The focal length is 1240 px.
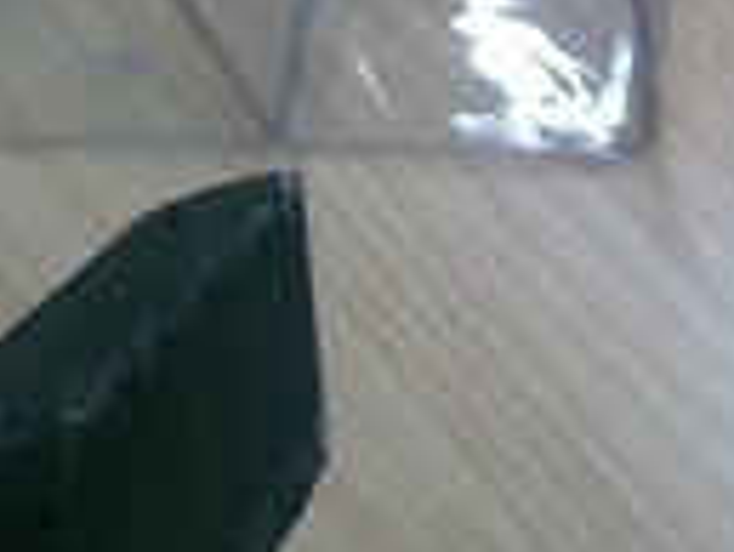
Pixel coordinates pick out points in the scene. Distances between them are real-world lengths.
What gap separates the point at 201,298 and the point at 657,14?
0.670 feet

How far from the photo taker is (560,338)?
0.800ft

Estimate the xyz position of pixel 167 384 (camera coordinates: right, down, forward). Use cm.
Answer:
(-1.1, 0.6, 7.9)

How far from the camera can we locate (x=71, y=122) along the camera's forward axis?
0.29 metres

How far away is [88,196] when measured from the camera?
11.14 inches

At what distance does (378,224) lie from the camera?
0.863ft

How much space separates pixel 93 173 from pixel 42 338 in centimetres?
21.0

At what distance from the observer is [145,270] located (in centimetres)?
8.7

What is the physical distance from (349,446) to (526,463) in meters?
0.03

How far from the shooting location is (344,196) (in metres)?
0.27

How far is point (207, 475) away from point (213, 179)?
198 millimetres

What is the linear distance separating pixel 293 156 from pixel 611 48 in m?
0.07

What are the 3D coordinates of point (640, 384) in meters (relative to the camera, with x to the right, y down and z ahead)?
(0.052, 0.021, 0.236)

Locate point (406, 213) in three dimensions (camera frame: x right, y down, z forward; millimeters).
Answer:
(9, -13, 262)

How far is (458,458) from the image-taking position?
0.24 metres

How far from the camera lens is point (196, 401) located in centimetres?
8.2

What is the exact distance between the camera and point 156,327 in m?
0.08
